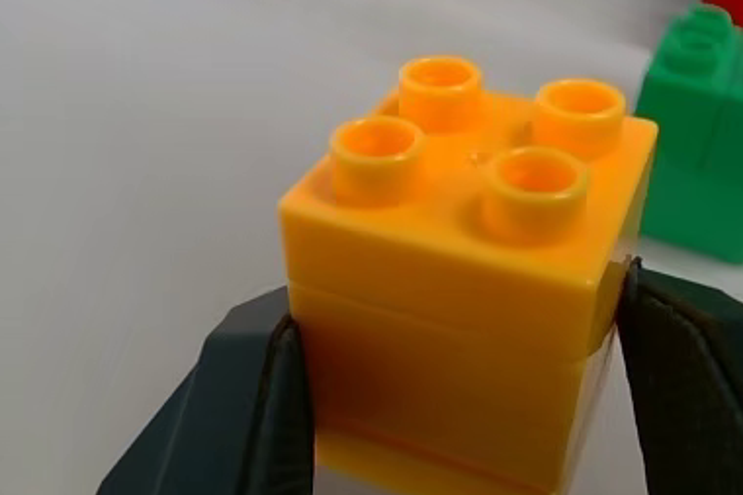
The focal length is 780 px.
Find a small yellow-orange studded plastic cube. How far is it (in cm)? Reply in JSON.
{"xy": [462, 227], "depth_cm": 7.8}
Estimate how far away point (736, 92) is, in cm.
14.1
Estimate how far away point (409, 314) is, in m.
0.080
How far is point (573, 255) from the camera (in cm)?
7.4
